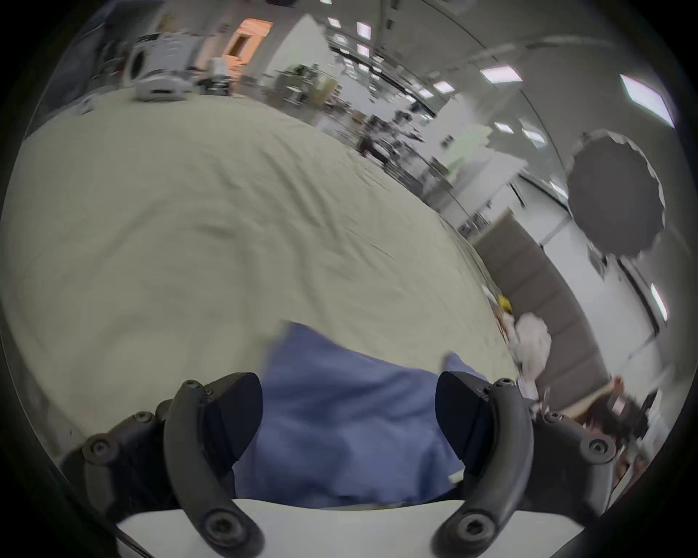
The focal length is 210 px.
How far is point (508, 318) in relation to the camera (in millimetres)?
694

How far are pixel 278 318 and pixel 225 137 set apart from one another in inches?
16.07

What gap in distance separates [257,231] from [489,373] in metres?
0.536

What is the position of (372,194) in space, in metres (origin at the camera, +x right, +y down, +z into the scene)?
(0.067, -0.249, 0.569)

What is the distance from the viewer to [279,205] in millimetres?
279

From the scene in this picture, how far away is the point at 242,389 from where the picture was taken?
0.076m

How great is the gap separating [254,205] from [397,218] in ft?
1.387

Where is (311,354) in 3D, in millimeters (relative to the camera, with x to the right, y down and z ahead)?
(-34, 66, 172)

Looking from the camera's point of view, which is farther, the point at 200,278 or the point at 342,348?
the point at 342,348

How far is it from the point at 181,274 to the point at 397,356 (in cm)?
24.9

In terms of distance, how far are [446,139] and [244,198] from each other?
6246 mm

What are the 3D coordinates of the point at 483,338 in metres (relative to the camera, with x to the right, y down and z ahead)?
(0.357, 0.157, 0.461)

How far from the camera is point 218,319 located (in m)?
0.143

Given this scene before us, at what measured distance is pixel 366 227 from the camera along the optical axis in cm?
40.1

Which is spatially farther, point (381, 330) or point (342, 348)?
point (381, 330)

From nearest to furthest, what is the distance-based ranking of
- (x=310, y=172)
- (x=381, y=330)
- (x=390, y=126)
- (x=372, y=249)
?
1. (x=381, y=330)
2. (x=372, y=249)
3. (x=310, y=172)
4. (x=390, y=126)

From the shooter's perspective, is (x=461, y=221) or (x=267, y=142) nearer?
(x=267, y=142)

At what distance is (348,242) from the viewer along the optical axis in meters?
0.327

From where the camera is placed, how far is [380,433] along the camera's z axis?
0.532 ft

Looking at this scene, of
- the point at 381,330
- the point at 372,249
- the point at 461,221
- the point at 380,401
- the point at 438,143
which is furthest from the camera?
the point at 438,143

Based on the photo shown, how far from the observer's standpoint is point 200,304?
139mm

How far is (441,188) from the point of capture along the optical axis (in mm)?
3704

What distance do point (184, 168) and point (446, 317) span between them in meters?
0.529
